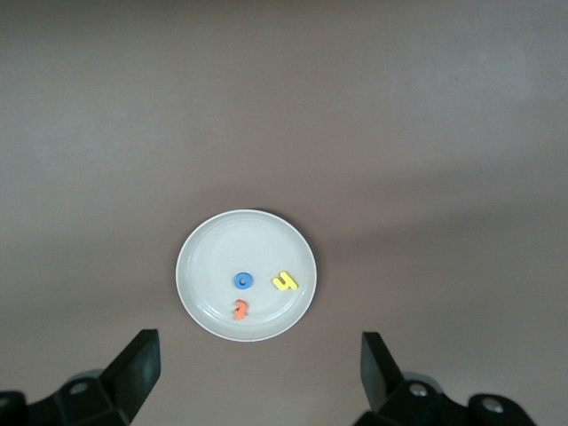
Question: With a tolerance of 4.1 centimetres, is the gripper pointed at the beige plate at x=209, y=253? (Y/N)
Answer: N.

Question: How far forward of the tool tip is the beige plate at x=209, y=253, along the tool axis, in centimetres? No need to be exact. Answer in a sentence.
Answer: Only counting the approach direction, the beige plate at x=209, y=253 is forward of the fingertip plane by 33 centimetres.

